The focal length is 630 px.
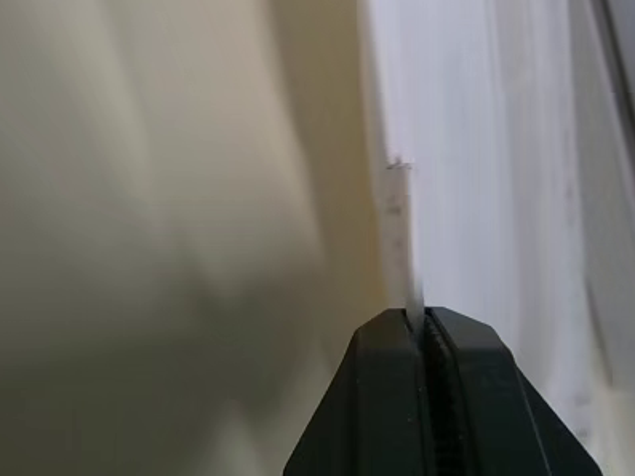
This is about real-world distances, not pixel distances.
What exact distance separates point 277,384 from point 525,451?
0.171ft

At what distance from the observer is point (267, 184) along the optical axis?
11.3 centimetres

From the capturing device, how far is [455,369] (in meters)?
0.072

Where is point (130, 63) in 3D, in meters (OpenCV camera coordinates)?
(-0.028, -0.027, 0.099)

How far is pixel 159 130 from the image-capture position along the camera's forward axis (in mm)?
100

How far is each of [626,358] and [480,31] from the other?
12.8 cm

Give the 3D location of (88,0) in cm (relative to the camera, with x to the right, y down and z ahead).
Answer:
(-3.4, -3.5, 9.6)

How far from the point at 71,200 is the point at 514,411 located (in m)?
0.064

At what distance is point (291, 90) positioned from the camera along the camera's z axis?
122 millimetres

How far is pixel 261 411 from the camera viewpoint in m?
0.102

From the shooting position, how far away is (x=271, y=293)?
0.357 feet

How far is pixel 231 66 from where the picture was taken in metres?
0.113

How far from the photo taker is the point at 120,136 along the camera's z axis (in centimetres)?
9.5

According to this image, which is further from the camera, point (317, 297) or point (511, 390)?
point (317, 297)

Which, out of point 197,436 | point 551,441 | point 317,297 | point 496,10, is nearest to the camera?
point 551,441

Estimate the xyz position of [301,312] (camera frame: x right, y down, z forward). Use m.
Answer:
(-0.003, 0.013, 0.112)

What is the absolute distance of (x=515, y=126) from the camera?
17.3cm

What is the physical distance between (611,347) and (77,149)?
192 mm

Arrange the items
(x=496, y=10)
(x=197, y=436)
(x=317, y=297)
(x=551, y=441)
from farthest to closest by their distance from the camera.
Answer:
(x=496, y=10) > (x=317, y=297) > (x=197, y=436) > (x=551, y=441)

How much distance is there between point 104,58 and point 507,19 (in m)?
0.124

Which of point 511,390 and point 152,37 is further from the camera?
point 152,37

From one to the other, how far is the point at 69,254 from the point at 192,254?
0.062ft

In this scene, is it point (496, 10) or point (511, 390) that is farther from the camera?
point (496, 10)
